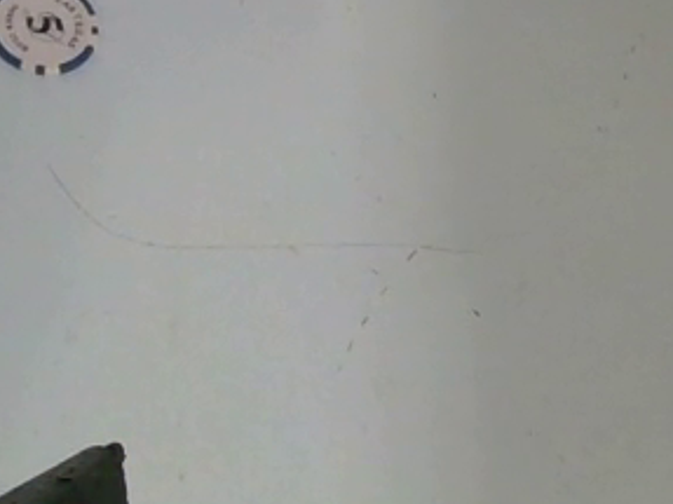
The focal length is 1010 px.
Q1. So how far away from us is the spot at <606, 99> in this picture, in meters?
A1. 0.452

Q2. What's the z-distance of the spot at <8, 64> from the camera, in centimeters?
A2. 39.1

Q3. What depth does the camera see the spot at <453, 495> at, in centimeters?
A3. 37.1

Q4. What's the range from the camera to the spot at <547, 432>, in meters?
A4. 0.388

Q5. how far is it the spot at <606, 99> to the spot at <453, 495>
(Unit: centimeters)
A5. 19.5

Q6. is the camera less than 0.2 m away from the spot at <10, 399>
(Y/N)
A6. N

